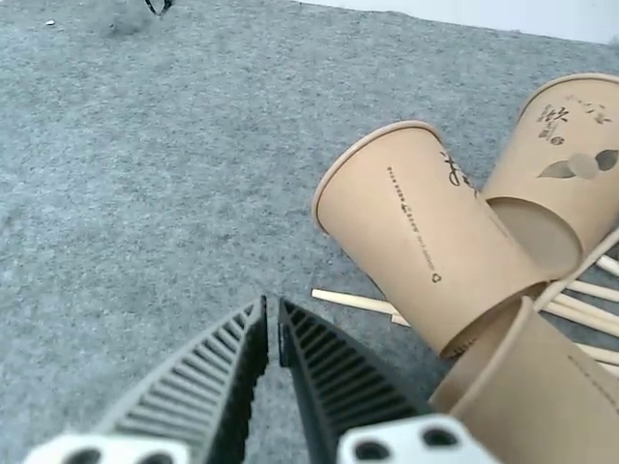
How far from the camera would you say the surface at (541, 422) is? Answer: 122 mm.
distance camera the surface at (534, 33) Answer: 381 mm.
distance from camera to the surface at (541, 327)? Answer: 137 mm.
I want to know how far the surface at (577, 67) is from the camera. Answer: 349 mm.
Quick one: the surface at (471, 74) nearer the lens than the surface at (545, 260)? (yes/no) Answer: No.
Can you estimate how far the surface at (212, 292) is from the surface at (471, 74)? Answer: 262 mm.
